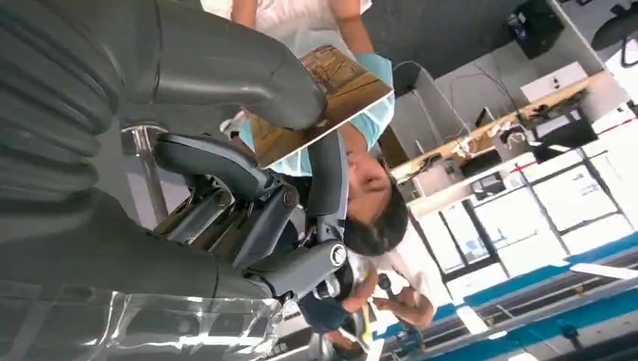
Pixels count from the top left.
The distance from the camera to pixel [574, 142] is 7.8 feet.
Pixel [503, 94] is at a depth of 8.4 feet.
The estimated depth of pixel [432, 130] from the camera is 9.4 feet.
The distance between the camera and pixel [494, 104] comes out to 8.5 feet.
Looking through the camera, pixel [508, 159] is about 8.5 feet away.
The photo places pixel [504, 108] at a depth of 8.4 feet.
